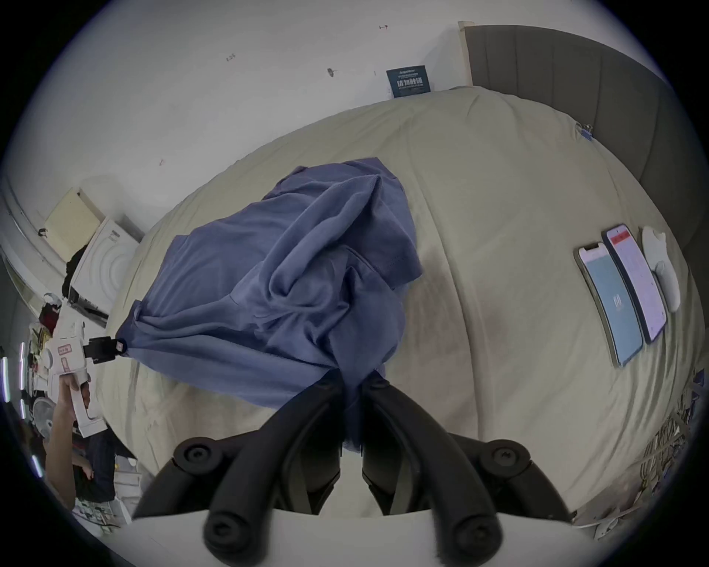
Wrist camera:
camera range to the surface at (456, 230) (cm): 21.1
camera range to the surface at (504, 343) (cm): 14.6
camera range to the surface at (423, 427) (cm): 5.7
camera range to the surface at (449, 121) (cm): 33.9
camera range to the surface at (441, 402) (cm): 14.2
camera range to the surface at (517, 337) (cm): 14.3
